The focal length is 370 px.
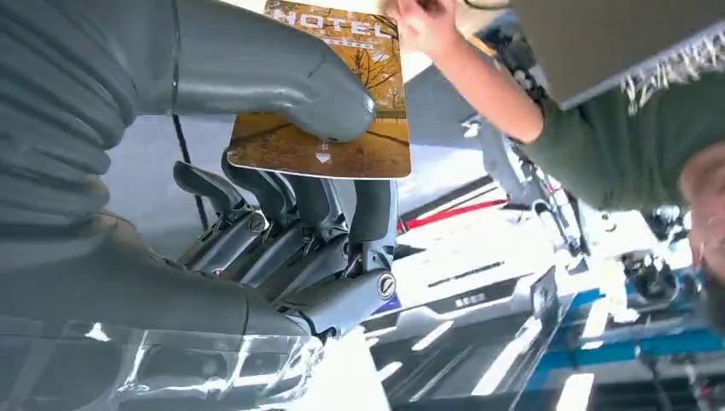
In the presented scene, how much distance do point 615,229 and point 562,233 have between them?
27.3 cm

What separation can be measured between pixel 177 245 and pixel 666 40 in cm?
370.6

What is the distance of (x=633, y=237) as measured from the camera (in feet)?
5.573

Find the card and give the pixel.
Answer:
(386, 84)

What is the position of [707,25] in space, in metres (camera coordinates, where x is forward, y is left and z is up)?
(0.229, -0.214, 0.114)

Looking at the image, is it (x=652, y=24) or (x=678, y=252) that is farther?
(x=678, y=252)

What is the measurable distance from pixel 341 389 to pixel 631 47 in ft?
11.903

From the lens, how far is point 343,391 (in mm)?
3390

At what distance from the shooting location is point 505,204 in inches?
131.32

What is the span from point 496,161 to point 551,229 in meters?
1.400

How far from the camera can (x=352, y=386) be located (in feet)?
11.458

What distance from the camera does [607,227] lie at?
5.705 ft

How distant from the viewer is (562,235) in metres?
1.976

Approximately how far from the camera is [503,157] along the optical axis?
10.663ft

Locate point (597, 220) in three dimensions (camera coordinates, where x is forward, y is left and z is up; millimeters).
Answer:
(1754, -1116, -58)

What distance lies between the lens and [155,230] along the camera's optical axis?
9.765 feet
